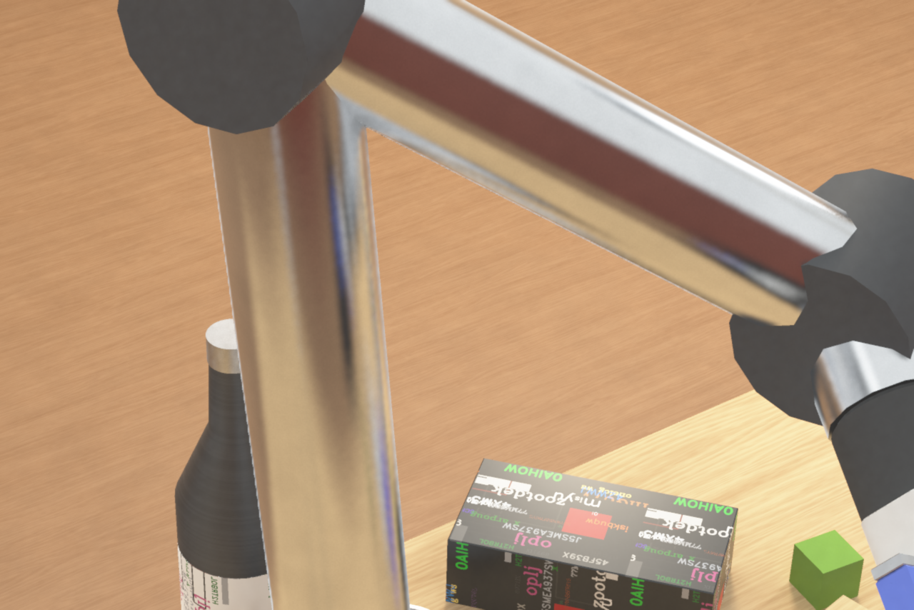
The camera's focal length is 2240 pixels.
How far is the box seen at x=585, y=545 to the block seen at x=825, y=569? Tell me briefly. Straight line: 0.17 m.
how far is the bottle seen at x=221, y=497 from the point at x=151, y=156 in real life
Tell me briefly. Around 1.94 m.
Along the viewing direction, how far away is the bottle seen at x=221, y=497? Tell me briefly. Roughly 1.31 m.
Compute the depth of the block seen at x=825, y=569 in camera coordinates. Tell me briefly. It's 1.52 m away.
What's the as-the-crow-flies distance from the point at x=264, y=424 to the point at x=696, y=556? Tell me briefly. It comes to 0.49 m.
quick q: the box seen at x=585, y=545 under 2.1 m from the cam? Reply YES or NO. YES
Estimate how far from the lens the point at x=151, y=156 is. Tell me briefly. 3.20 m, roughly.
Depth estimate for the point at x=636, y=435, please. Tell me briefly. Its depth is about 2.69 m.
